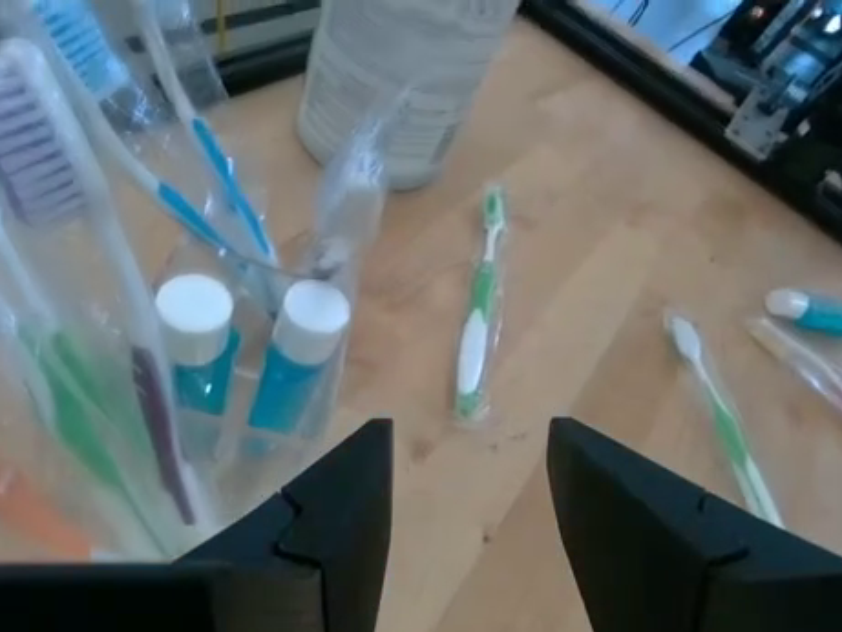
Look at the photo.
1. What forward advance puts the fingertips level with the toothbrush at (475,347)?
The toothbrush at (475,347) is 20.8 centimetres ahead.
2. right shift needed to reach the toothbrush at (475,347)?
Yes.
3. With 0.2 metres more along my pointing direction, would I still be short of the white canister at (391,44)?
Yes.
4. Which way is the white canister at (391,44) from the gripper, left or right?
Left, as far as I can tell.
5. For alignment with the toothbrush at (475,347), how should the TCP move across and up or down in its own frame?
The gripper should go 2.3 centimetres right and 6.3 centimetres down.
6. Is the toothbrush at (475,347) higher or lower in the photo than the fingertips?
In the photo, the toothbrush at (475,347) appears higher than the fingertips.
